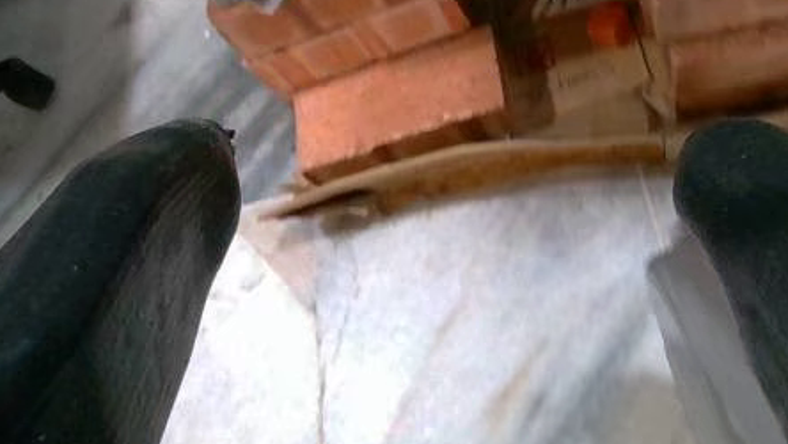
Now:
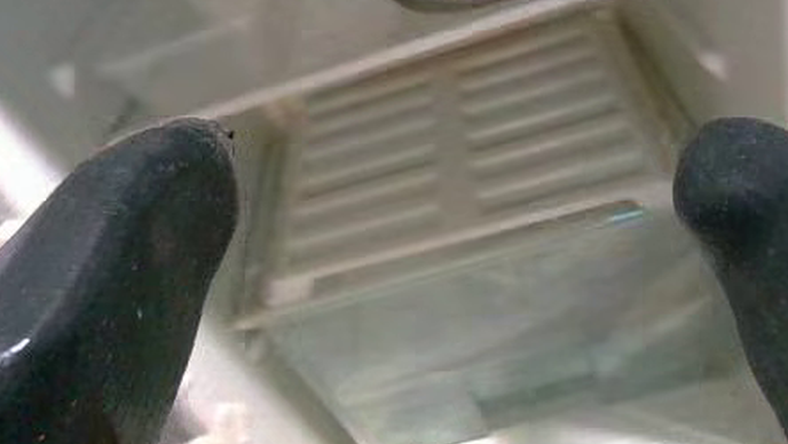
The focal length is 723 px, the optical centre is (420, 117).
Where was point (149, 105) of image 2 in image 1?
out of view
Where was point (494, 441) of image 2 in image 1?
out of view
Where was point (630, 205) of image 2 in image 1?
out of view
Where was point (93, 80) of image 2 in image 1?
out of view
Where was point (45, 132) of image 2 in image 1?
out of view
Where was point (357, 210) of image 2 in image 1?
out of view
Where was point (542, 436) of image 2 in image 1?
out of view
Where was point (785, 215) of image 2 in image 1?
on the gripper
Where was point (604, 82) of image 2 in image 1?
out of view
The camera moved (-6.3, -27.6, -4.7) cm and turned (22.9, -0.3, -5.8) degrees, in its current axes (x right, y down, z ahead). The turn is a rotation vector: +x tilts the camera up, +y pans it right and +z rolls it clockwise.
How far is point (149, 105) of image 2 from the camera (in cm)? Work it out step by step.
In image 1: out of view, so can't triangulate
Estimated depth ≈ 45.2 cm
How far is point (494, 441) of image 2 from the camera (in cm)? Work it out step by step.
In image 1: out of view, so can't triangulate
Estimated depth ≈ 63.8 cm
